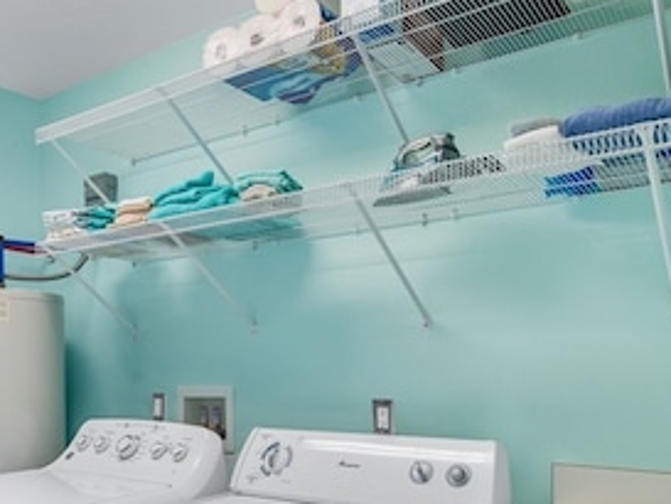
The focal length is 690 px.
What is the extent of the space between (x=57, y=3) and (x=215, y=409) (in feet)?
4.93

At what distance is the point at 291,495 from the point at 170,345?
0.97 m

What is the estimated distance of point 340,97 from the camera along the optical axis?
7.42 feet

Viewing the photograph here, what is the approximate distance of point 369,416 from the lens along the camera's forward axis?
6.77 ft

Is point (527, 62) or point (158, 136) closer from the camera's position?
point (527, 62)

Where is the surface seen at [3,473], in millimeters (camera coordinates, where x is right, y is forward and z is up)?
(-1166, 2236, -773)

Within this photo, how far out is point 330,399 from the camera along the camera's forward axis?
2151mm

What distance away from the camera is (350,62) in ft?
6.67

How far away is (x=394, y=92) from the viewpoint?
219cm

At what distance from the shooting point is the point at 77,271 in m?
2.71

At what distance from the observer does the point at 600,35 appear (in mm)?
1861

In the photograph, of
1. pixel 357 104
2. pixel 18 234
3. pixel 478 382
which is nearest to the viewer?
pixel 478 382

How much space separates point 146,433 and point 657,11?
175cm

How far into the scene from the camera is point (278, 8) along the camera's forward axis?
6.37ft

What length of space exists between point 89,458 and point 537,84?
175 centimetres

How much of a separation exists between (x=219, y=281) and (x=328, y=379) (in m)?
0.59

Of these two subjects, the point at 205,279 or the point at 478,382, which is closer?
the point at 478,382

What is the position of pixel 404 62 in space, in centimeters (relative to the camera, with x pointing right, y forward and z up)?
(18, 200, 50)

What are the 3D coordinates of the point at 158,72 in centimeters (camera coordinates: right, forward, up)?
(-71, 278, 68)

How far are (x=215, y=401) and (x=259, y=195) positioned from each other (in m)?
0.87

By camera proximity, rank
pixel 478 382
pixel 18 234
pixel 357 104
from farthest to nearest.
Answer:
pixel 18 234 > pixel 357 104 > pixel 478 382

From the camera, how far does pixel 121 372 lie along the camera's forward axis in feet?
8.85
